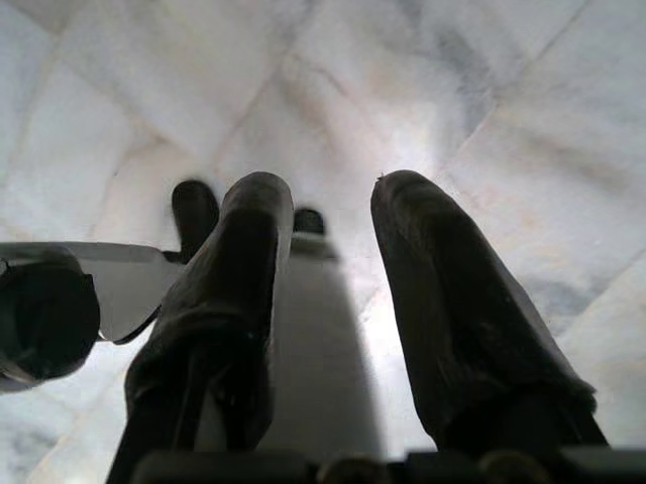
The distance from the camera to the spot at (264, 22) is 572 millimeters.
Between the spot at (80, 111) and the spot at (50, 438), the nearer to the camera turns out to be the spot at (80, 111).
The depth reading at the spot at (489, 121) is 591 millimeters.
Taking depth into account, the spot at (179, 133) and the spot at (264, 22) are 203 millimeters apart.
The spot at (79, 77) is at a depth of 585 millimeters.
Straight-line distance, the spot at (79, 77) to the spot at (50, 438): 601 millimeters.
